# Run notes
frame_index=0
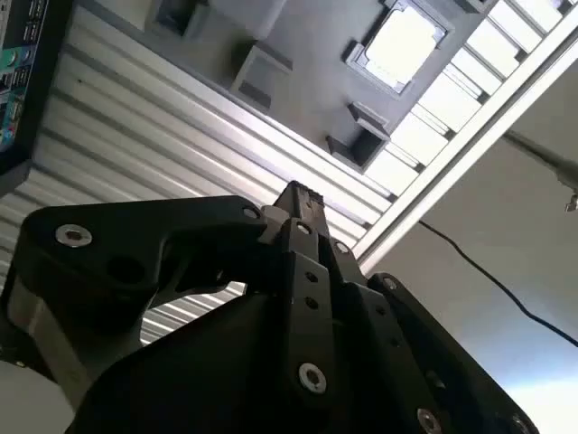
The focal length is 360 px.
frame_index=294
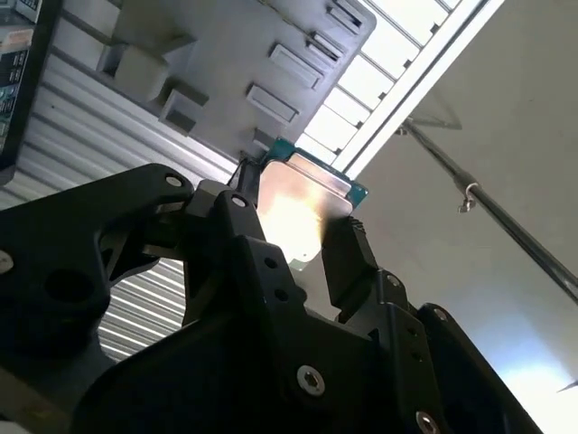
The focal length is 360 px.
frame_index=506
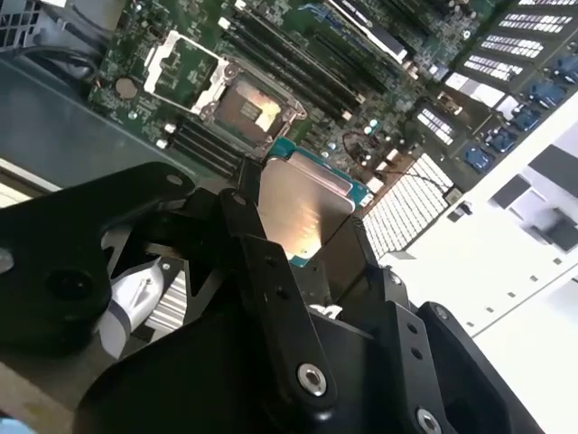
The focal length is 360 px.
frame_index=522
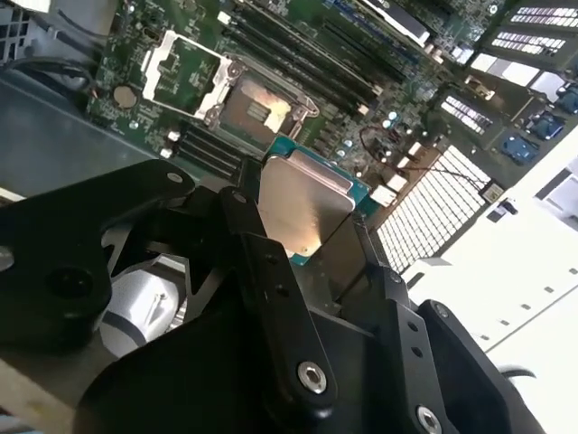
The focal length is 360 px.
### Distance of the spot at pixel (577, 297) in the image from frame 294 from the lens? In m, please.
About 0.399 metres from the camera.

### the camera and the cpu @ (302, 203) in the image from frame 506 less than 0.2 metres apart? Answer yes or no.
Yes.

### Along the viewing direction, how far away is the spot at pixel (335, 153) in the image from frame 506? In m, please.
The spot at pixel (335, 153) in the image from frame 506 sits about 0.395 metres away.

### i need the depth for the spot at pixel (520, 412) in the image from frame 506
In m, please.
It's about 0.084 metres away.

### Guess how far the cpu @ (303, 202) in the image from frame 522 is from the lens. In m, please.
It's about 0.146 metres away.

